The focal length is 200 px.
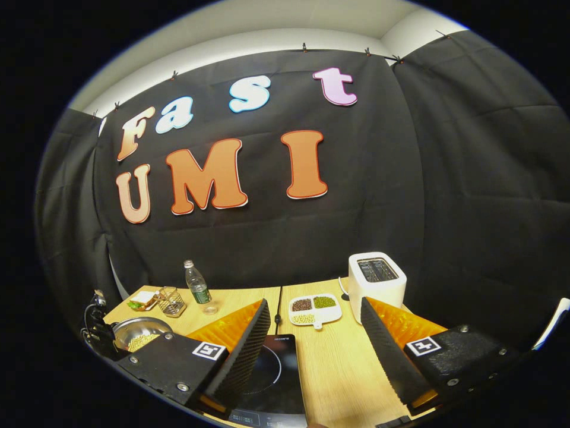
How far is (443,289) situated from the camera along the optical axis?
0.57m

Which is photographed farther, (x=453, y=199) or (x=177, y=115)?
(x=177, y=115)

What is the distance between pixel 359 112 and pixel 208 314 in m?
1.10

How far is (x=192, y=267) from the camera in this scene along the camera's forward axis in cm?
54.3

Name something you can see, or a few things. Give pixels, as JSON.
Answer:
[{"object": "pot", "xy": [138, 333]}, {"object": "cooktop", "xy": [276, 380]}]

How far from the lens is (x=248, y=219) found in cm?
75.5

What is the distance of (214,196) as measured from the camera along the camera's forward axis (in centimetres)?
74.4

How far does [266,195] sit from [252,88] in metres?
0.58

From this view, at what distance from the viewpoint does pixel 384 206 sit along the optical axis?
2.410 feet

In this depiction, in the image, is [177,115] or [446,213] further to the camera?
[177,115]

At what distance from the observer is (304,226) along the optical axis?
756 millimetres

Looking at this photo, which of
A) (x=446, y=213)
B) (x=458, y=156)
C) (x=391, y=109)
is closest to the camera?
(x=458, y=156)

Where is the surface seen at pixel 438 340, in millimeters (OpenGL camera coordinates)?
(70, -69, -47)

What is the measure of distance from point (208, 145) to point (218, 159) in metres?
0.09

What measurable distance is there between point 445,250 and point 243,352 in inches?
34.89

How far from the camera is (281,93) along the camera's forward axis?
26.57 inches

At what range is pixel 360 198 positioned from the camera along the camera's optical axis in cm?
73.5

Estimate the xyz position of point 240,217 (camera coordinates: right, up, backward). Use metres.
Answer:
(-0.180, -0.017, -0.755)
